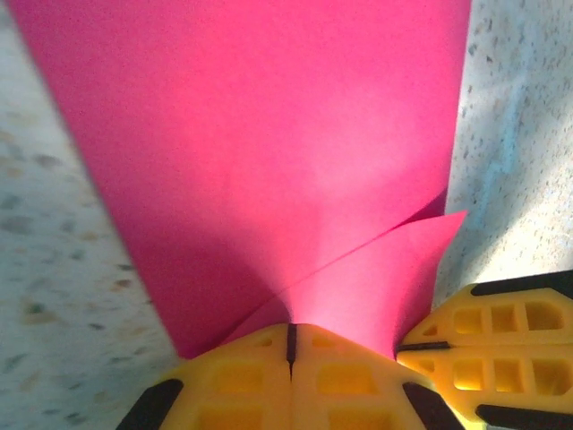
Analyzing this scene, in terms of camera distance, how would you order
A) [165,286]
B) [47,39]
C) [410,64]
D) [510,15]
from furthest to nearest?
[510,15]
[410,64]
[165,286]
[47,39]

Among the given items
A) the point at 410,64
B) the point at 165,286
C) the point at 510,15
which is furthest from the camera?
the point at 510,15

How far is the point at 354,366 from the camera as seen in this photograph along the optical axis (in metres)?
0.069

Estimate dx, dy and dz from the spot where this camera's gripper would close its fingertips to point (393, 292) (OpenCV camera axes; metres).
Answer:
(0.036, -0.007, 0.030)

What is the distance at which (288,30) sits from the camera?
6.5 centimetres

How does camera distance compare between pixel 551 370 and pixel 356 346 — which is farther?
pixel 551 370

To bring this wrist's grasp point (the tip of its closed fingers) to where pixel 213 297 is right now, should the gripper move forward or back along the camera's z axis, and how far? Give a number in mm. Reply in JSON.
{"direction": "back", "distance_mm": 18}

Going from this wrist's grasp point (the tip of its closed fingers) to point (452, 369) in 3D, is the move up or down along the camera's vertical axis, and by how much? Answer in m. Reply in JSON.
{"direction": "down", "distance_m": 0.020}

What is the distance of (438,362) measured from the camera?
0.126 metres

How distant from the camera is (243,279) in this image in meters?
0.079

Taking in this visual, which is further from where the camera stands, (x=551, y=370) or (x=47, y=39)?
(x=551, y=370)

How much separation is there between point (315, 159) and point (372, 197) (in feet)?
0.086

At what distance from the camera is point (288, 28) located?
0.065 metres

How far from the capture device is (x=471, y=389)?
117mm

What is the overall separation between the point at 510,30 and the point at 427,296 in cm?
9.9

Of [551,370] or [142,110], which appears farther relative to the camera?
[551,370]

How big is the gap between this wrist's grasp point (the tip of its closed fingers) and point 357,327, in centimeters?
3.3

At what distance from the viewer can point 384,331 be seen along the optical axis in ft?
0.424

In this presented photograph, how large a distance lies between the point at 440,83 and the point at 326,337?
77 millimetres

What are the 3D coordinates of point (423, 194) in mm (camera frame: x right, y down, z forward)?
(45, -6, 114)

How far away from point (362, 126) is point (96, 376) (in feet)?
0.256

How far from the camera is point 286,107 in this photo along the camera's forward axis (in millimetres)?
70

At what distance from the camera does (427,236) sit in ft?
0.407

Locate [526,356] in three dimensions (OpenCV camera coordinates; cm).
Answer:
(7.6, 4.5, 10.9)

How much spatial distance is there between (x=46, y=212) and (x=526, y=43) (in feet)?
0.502

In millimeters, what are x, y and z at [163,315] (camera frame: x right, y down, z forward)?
(-25, 20, 69)

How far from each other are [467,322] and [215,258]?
0.110m
